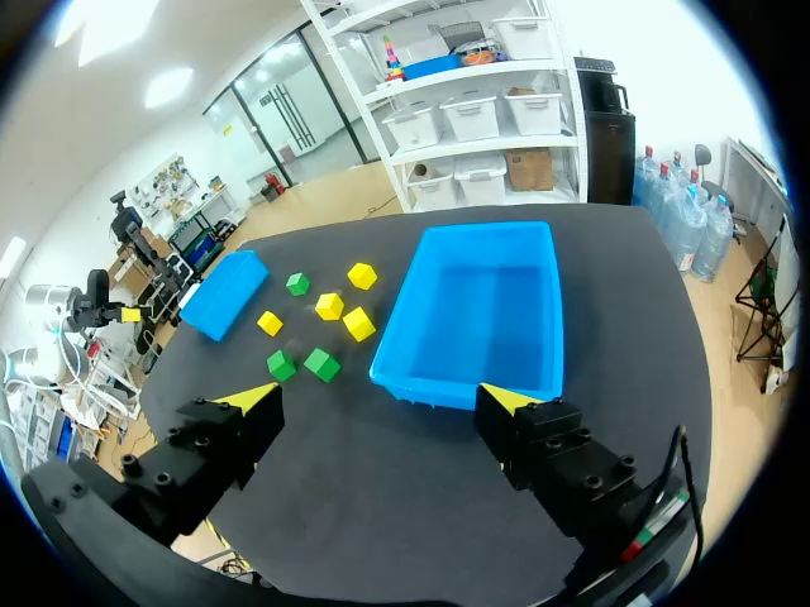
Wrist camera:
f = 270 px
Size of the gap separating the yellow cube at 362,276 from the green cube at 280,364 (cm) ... 15.6
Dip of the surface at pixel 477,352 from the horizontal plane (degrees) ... 2
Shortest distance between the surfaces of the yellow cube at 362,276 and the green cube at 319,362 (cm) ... 12.8
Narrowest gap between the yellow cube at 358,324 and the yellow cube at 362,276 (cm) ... 6.8
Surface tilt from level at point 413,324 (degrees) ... 88
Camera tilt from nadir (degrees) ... 44
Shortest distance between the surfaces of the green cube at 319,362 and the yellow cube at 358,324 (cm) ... 4.2
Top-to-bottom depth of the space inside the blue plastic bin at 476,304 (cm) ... 7.1
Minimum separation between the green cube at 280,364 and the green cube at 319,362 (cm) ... 4.1
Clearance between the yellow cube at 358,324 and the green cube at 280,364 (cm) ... 10.1
